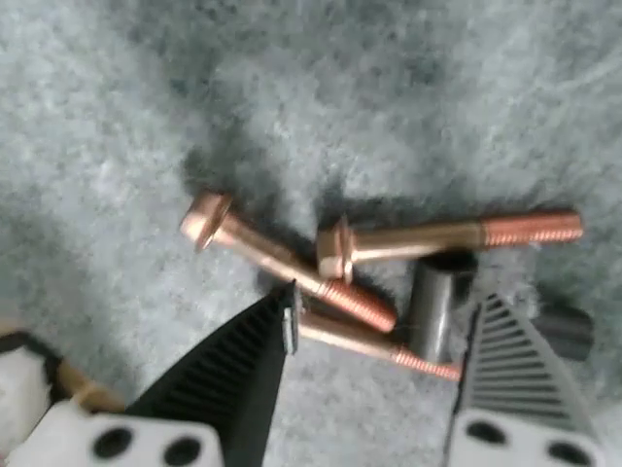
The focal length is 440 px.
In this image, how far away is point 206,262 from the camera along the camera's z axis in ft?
0.48

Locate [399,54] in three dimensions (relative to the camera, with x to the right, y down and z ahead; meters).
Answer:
(0.023, -0.046, 0.115)

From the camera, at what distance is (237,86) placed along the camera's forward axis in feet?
0.40

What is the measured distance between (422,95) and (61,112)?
103 mm

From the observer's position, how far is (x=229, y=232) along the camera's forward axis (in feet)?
0.43

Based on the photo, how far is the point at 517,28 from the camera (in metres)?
0.11

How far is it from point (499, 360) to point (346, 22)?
0.288ft

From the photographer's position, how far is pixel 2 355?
0.17 m

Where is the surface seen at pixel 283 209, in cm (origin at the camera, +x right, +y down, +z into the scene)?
(-0.9, -0.7, 13.7)

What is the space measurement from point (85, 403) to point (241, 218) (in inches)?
4.47

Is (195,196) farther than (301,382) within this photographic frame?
No

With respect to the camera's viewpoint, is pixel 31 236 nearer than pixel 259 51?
No

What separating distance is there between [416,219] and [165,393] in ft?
0.28

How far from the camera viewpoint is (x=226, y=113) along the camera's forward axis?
12.5 centimetres

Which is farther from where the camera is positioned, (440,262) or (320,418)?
(320,418)

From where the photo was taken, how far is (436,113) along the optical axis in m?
0.12

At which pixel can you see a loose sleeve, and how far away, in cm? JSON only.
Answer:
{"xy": [437, 303], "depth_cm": 13.4}

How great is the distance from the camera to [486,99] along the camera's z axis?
0.389 ft
